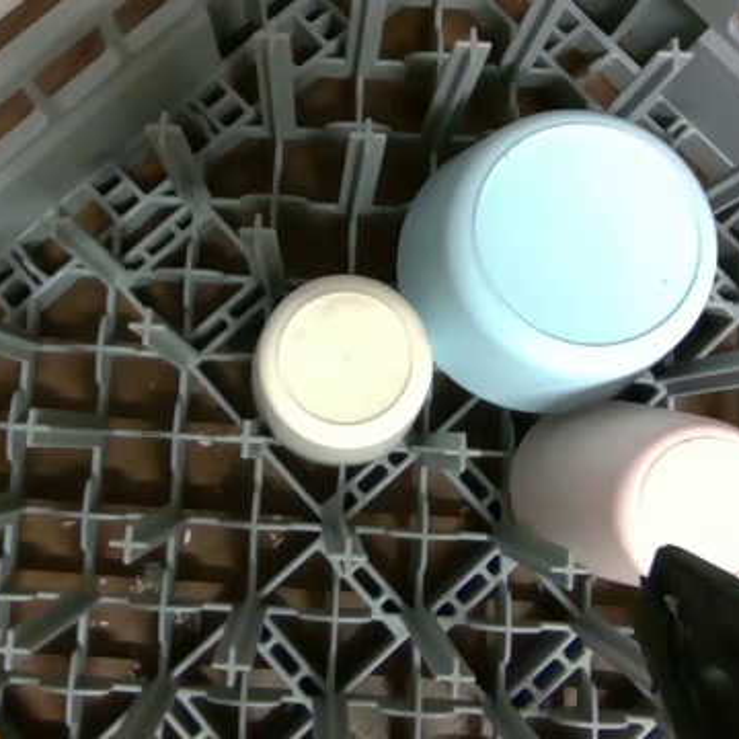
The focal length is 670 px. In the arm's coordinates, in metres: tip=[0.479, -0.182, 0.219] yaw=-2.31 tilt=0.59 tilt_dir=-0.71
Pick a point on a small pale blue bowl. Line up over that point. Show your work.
Small pale blue bowl: at (559, 228)
Where the gripper would land: (311, 517)
Error right in the image ≈ 0.088 m
Error up in the image ≈ 0.104 m
Image right, in the arm's axes = (cos(yaw), sin(yaw)) = (cos(-2.31), sin(-2.31)) = (-0.674, -0.739)
Image up, in the arm's axes = (-sin(yaw), cos(yaw)) = (0.739, -0.674)
Move = error right · image right + error up · image up = 0.088 · (-0.674, -0.739) + 0.104 · (0.739, -0.674) = (0.018, -0.135) m
Target = tip + move = (0.479, -0.182) + (0.018, -0.135) = (0.497, -0.317) m
Length of the move = √(0.018² + (-0.135)²) = 0.136 m
Lined up before moving (within 0.02 m)? 0.136 ≥ 0.02, so no
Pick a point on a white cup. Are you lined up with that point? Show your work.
White cup: at (641, 479)
Where the gripper would land: (311, 517)
Error right in the image ≈ 0.111 m
Error up in the image ≈ 0.018 m
Image right, in the arm's axes = (cos(yaw), sin(yaw)) = (cos(-2.31), sin(-2.31)) = (-0.674, -0.739)
Image up, in the arm's axes = (-sin(yaw), cos(yaw)) = (0.739, -0.674)
Move = error right · image right + error up · image up = 0.111 · (-0.674, -0.739) + 0.018 · (0.739, -0.674) = (-0.062, -0.094) m
Target = tip + move = (0.479, -0.182) + (-0.062, -0.094) = (0.417, -0.276) m
Length of the move = √((-0.062)² + (-0.094)²) = 0.113 m
Lined up (within 0.02 m)? 0.113 ≥ 0.02, so no
